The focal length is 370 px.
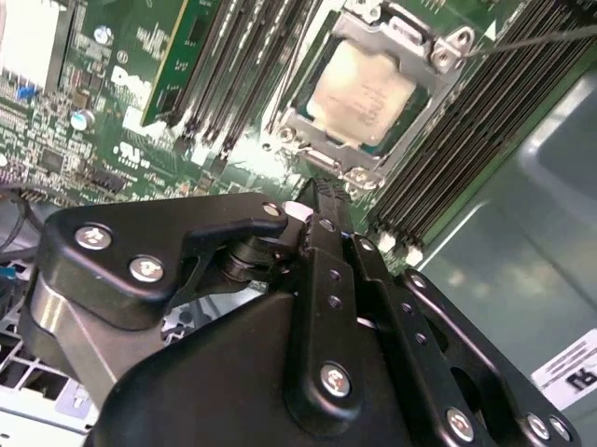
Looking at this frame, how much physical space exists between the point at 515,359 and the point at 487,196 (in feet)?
0.309

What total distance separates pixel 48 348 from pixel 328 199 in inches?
4.25

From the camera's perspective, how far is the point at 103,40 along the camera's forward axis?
173mm

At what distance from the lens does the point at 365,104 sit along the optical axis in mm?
182

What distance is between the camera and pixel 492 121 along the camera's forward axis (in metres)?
0.191

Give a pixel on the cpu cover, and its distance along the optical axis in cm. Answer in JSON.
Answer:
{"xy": [302, 121], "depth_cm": 18.9}

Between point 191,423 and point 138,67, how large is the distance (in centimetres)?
17.8

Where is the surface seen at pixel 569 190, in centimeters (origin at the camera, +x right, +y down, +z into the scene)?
(12.2, -1.4, 16.4)

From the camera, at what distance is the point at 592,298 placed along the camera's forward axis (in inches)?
5.33

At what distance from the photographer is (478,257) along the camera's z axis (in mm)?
195

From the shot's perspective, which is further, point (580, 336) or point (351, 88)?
point (351, 88)

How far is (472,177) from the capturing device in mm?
208

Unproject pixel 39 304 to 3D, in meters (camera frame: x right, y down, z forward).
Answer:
(-0.049, 0.016, 0.069)

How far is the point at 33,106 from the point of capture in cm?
19.2

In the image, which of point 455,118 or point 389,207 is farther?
point 389,207

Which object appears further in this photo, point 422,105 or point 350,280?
point 422,105

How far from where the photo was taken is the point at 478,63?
17.9 centimetres

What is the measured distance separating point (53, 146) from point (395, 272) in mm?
219
